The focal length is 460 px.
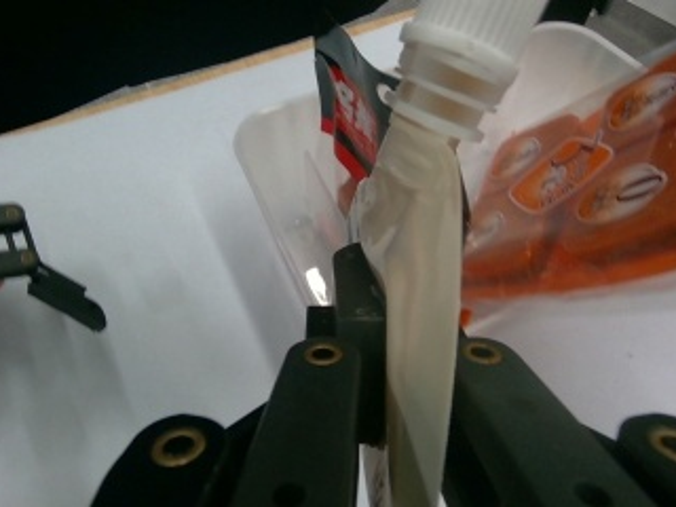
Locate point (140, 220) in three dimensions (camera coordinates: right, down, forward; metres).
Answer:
(-0.139, -0.023, 0.320)

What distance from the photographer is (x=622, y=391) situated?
25.4cm

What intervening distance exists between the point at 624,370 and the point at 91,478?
29.5cm

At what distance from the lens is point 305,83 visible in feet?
1.313

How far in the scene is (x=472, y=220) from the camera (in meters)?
0.283

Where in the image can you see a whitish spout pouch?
(415, 275)

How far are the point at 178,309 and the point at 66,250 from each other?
9.6cm

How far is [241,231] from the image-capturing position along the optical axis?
31.5cm

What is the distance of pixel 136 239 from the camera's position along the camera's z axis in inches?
12.27

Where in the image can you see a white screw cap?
(461, 41)

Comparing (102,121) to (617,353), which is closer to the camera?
(617,353)

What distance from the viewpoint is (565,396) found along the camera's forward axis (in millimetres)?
253

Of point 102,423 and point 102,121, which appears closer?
point 102,423

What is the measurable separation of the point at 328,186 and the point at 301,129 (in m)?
0.051

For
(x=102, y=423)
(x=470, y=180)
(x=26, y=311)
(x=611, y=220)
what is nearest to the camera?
(x=611, y=220)

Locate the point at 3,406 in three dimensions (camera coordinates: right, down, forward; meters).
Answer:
(-0.187, 0.085, 0.251)

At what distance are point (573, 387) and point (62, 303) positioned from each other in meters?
0.271

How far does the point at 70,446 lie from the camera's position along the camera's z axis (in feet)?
0.786

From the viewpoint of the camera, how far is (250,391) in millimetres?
256
